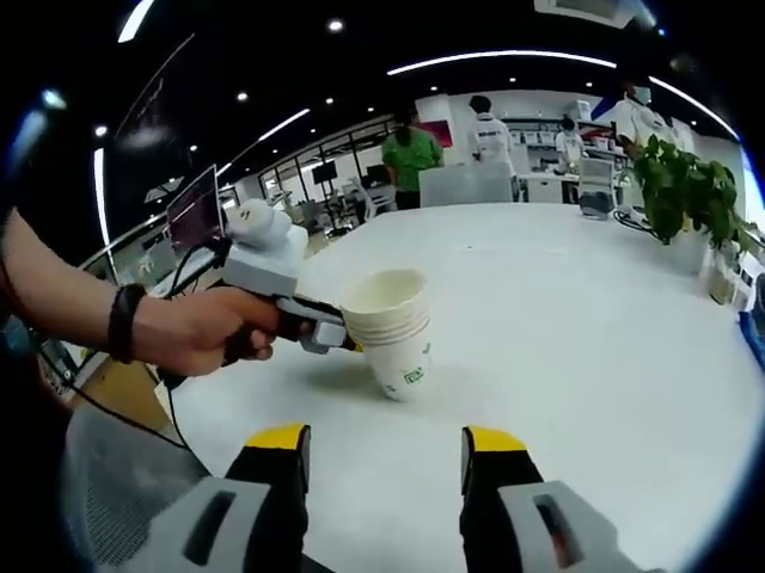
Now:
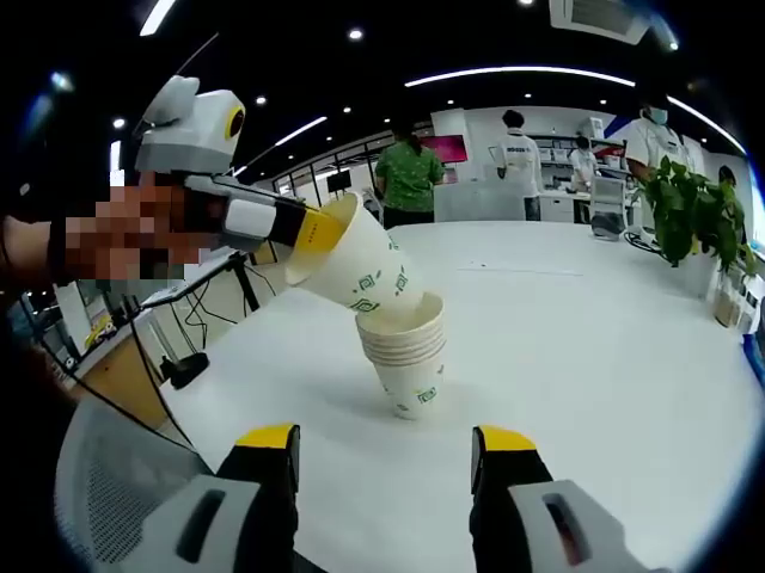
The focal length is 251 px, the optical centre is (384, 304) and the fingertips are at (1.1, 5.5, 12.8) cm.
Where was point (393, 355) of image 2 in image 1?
[377, 333]
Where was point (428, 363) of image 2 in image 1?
[413, 341]
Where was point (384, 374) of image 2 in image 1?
[369, 354]
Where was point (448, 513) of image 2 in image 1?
[440, 499]
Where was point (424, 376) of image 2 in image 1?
[410, 355]
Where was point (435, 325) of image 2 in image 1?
[418, 301]
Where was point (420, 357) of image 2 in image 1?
[404, 335]
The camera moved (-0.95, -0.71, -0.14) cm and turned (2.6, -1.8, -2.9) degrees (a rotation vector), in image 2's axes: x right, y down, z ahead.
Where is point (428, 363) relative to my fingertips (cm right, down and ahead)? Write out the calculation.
Same point in image 1: (413, 341)
Lens distortion: small
Corrected for the turn = (413, 341) rotated by (-2.6, 1.8, 2.9) degrees = (419, 355)
Parallax in x = 419 - 428 = -9 px, too small to triangulate
Estimated depth ≈ 19.9 cm
Right of the camera ≈ 3.6 cm
Down from the camera ≈ 4.8 cm
From the fingertips = (right, down, depth) - fingertips = (3.6, 4.8, 19.9) - (1.1, 5.5, 12.8) = (2.5, -0.7, 7.1) cm
Is that point where the fingertips would close? no
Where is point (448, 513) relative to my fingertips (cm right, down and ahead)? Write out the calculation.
Same point in image 1: (440, 499)
Lens distortion: too large to triangulate
Estimated depth ≈ 13.6 cm
Right of the camera ≈ 4.9 cm
Down from the camera ≈ 16.0 cm
From the fingertips = (right, down, depth) - fingertips = (4.9, 16.0, 13.6) - (1.1, 5.5, 12.8) = (3.8, 10.5, 0.8) cm
Is that point where the fingertips would close? no
